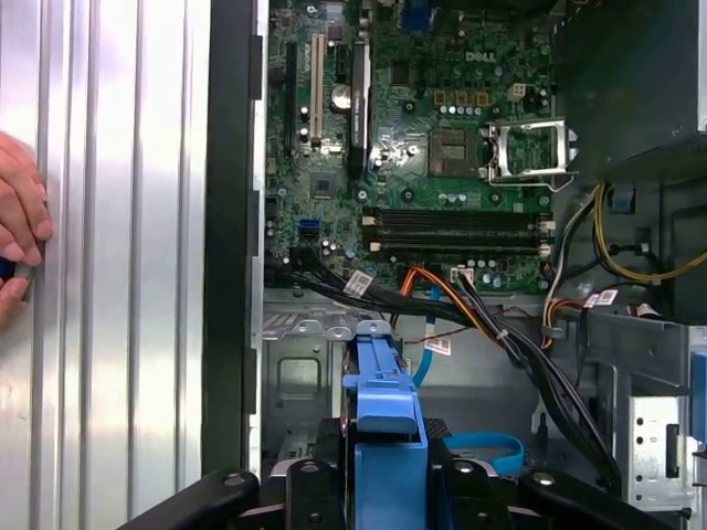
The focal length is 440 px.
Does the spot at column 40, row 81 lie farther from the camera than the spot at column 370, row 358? yes
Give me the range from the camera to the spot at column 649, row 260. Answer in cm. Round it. 39 centimeters
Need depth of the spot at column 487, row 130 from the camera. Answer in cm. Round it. 37 centimeters
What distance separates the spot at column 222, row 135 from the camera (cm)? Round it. 21 centimeters
